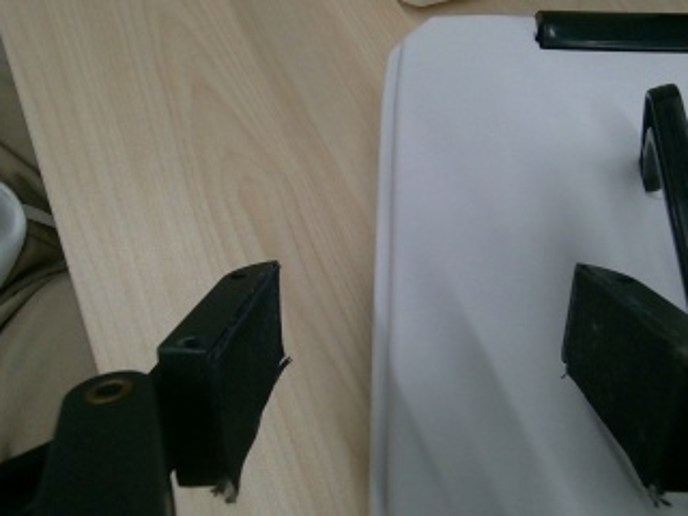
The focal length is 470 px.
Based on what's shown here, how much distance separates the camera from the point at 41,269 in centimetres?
29.9

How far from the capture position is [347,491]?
150mm

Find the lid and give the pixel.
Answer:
(504,248)

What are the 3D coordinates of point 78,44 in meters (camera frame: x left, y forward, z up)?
(0.119, 0.217, 0.096)

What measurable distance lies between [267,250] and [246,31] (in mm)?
107

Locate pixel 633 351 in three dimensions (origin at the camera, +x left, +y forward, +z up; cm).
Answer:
(-4.8, 7.4, -1.6)

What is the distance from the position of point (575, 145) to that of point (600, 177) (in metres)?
0.01

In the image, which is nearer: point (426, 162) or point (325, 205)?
point (426, 162)

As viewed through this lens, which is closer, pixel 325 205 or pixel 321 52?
pixel 325 205

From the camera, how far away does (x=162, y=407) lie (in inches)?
2.78

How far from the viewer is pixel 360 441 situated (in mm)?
155

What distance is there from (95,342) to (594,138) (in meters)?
0.19

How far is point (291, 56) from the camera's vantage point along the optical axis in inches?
8.17

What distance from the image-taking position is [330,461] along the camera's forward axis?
0.504 feet

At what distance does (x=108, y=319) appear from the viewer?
0.574ft

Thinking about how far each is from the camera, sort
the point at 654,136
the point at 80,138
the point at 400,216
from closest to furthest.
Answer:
the point at 654,136, the point at 400,216, the point at 80,138

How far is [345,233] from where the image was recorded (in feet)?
0.59

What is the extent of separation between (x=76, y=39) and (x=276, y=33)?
9.0 cm
